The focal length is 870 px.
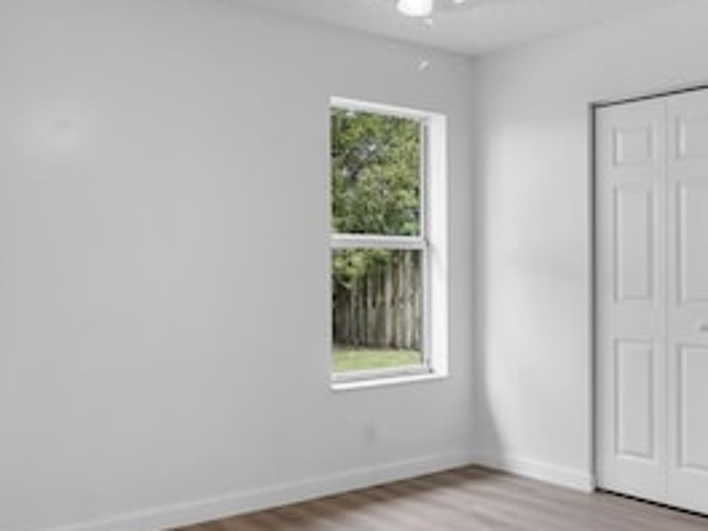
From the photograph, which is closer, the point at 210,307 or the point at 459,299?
the point at 210,307

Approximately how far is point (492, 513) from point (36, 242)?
257 centimetres

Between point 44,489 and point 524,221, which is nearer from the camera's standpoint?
point 44,489

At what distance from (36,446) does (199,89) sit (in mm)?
1828

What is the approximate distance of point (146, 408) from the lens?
13.0 ft

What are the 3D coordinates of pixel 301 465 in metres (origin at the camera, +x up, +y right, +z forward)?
(-1.06, -0.29, 4.59)

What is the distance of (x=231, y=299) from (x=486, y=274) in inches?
71.7

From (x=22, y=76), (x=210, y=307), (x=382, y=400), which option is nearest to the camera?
(x=22, y=76)

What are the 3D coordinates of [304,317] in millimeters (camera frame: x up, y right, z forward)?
(-279, -276, 4627)

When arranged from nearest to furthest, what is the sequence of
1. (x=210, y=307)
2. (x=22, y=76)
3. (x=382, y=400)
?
(x=22, y=76) → (x=210, y=307) → (x=382, y=400)

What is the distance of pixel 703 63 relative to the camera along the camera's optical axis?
4457 mm

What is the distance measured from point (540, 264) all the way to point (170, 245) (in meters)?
2.23

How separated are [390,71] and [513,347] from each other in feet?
5.83

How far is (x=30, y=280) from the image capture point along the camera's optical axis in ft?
11.7

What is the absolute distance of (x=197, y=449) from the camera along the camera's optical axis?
4.15 m

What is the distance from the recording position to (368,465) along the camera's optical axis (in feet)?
16.1

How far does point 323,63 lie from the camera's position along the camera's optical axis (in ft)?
15.5

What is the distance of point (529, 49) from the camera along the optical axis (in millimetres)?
5196

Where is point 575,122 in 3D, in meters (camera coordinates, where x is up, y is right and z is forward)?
(0.79, 1.20, 4.99)

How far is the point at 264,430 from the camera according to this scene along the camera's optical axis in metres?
4.43

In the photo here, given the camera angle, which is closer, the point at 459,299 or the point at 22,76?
the point at 22,76

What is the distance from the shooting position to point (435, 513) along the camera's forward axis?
440 centimetres

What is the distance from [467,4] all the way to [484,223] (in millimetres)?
1492
